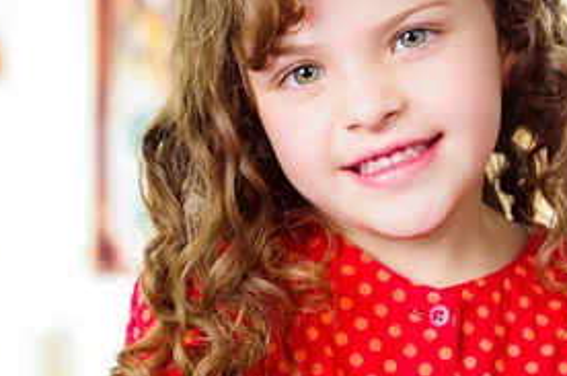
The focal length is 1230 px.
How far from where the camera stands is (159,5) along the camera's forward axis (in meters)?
4.84

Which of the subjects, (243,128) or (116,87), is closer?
(243,128)

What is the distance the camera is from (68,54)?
464 cm

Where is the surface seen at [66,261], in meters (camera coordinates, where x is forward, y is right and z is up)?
(4.67, -0.83, -0.28)

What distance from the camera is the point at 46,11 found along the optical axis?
458cm

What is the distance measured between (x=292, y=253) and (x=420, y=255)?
0.40ft

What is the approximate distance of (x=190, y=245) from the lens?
1.16 m

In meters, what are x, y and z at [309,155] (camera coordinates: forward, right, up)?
(1.03, 0.02, 0.03)

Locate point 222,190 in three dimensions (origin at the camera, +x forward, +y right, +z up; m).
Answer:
(1.17, -0.06, 0.00)

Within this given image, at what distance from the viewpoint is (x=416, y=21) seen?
101 centimetres

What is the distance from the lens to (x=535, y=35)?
1253 mm

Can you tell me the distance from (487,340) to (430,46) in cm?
30

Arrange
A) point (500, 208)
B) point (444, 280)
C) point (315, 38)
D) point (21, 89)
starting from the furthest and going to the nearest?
point (21, 89), point (500, 208), point (444, 280), point (315, 38)

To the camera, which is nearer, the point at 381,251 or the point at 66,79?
the point at 381,251

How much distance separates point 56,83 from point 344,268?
3.62 meters

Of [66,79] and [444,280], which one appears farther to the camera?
[66,79]

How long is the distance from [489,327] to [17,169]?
11.9 ft

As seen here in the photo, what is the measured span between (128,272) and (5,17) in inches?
43.1

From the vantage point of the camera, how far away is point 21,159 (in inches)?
180

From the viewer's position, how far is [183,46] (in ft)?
3.93

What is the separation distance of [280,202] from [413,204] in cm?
22

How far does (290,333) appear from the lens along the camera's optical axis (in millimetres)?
1129

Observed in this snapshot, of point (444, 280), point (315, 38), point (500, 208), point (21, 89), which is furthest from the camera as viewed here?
point (21, 89)
